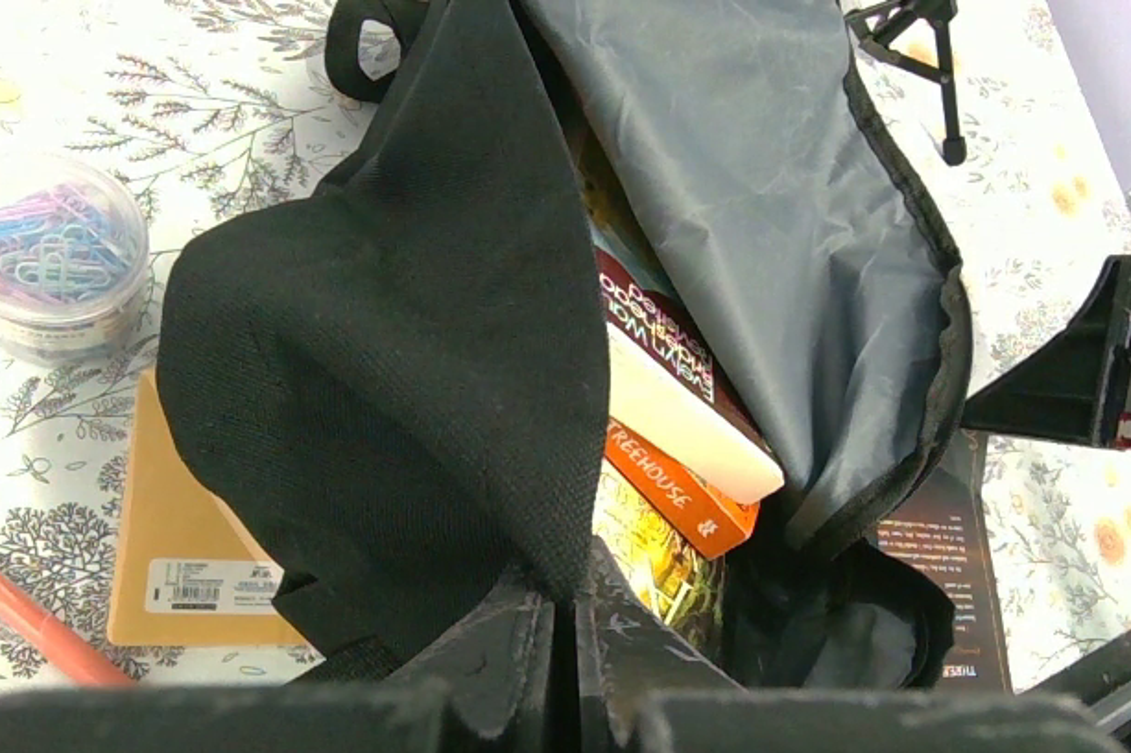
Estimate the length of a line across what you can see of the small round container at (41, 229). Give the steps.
Real span ~ 7.2 cm
Edge pixels: (43, 155), (43, 362)
Apparent span = 362 - 155 = 207 px
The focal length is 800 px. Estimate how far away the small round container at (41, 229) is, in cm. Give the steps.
Depth = focal length * real span / apparent span = 800 * 7.2 / 207 = 27.8 cm
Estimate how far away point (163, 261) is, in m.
0.32
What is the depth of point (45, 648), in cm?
26.9
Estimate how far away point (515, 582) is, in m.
0.12
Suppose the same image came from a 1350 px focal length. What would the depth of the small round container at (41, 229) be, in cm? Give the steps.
Depth = focal length * real span / apparent span = 1350 * 7.2 / 207 = 47.0 cm
